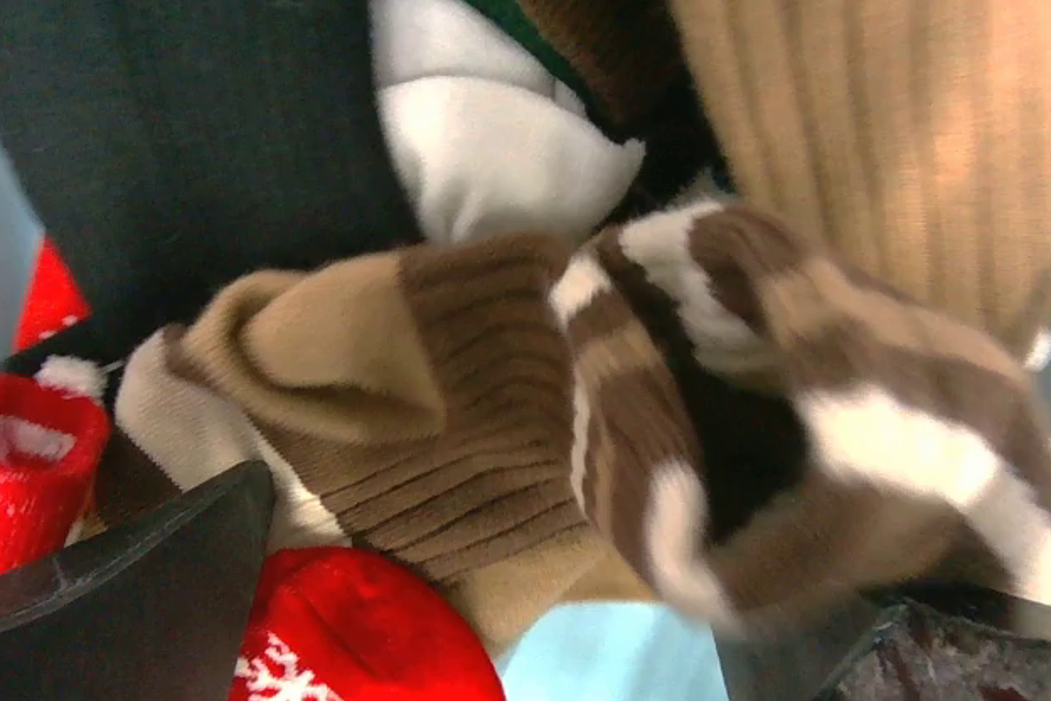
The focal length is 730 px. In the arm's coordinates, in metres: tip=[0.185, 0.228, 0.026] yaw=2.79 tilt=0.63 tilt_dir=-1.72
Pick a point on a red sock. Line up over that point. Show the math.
Red sock: pixel (26, 438)
Where the gripper would land: (478, 482)
Offset right in the picture ≈ -0.078 m
Offset up in the picture ≈ 0.015 m
Picture right, in the arm's axes = (cos(yaw), sin(yaw)) = (cos(2.79), sin(2.79)) = (-0.939, 0.344)
Picture up, in the arm's axes = (-sin(yaw), cos(yaw)) = (-0.344, -0.939)
Move = offset right · picture right + offset up · picture up = -0.078 · (-0.939, 0.344) + 0.015 · (-0.344, -0.939) = (0.068, -0.041) m
Target = tip + move = (0.185, 0.228) + (0.068, -0.041) = (0.253, 0.187) m
Length of the move = √(0.068² + (-0.041)²) = 0.079 m
Lined up to begin with (within 0.02 m)? 0.079 ≥ 0.02, so no
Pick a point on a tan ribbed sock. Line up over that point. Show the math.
Tan ribbed sock: pixel (913, 101)
Where the gripper would land: (478, 482)
Offset right in the picture ≈ 0.058 m
Offset up in the picture ≈ 0.066 m
Picture right, in the arm's axes = (cos(yaw), sin(yaw)) = (cos(2.79), sin(2.79)) = (-0.939, 0.344)
Picture up, in the arm's axes = (-sin(yaw), cos(yaw)) = (-0.344, -0.939)
Move = offset right · picture right + offset up · picture up = 0.058 · (-0.939, 0.344) + 0.066 · (-0.344, -0.939) = (-0.077, -0.042) m
Target = tip + move = (0.185, 0.228) + (-0.077, -0.042) = (0.108, 0.186) m
Length of the move = √((-0.077)² + (-0.042)²) = 0.088 m
Lined up to begin with (within 0.02 m)? 0.088 ≥ 0.02, so no
